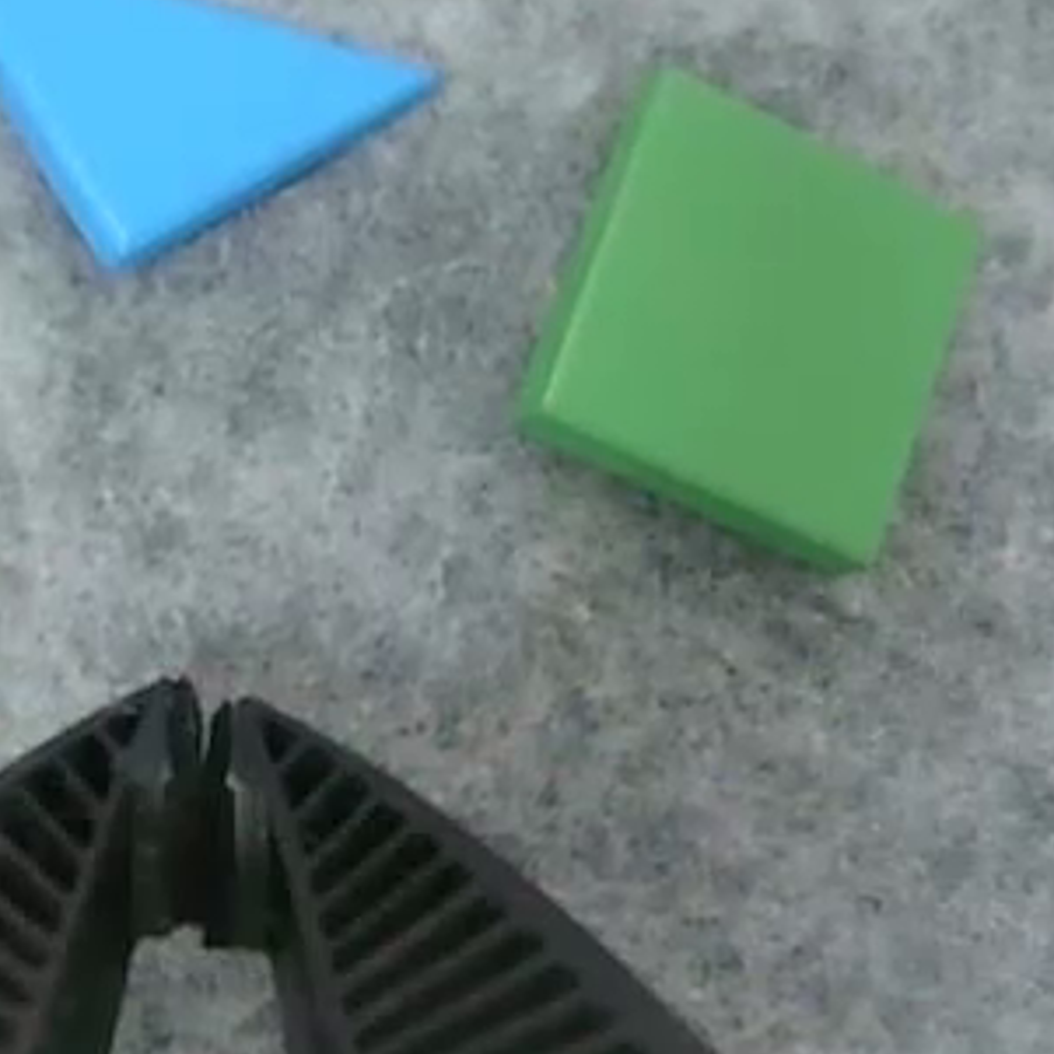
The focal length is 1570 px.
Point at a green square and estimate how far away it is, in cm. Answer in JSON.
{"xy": [754, 316], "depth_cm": 14.3}
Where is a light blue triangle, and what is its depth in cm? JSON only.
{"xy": [169, 106], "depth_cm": 13.6}
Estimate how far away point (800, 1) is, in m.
0.158
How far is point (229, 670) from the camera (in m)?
0.140
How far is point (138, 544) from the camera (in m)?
0.139
